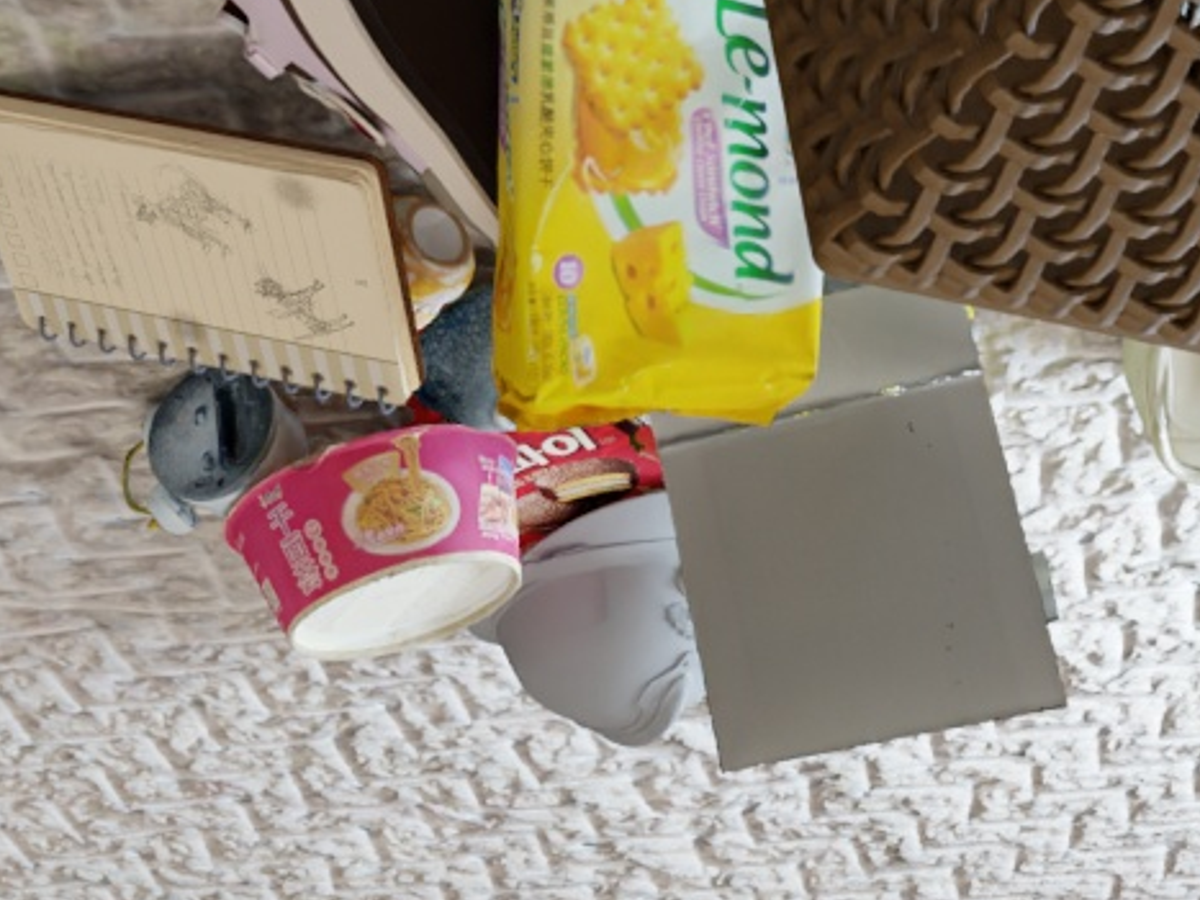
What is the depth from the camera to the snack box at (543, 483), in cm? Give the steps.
Opposite edges: (409, 421), (656, 446)
Real size across the view ≈ 15.1 cm
Size in pixels = √((656 − 409)² + (446 − 421)²) = 248 px
Focal length ≈ 2360 px
Distance = focal length × real size ÷ size in pixels = 2360 × 15.1 ÷ 248 = 143.7 cm
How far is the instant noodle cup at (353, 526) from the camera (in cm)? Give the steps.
Opposite edges: (226, 541), (520, 541)
Real size across the view ≈ 16.9 cm
Size in pixels = 520 − 226 = 294 px
Distance = focal length × real size ÷ size in pixels = 2360 × 16.9 ÷ 294 = 135.7 cm
